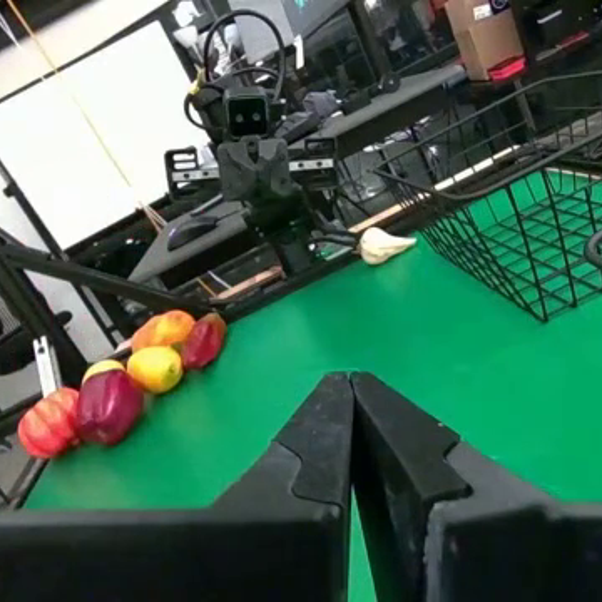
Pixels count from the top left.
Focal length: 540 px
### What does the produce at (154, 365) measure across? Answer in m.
roughly 0.066 m

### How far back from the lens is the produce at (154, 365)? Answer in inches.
roughly 25.8 in

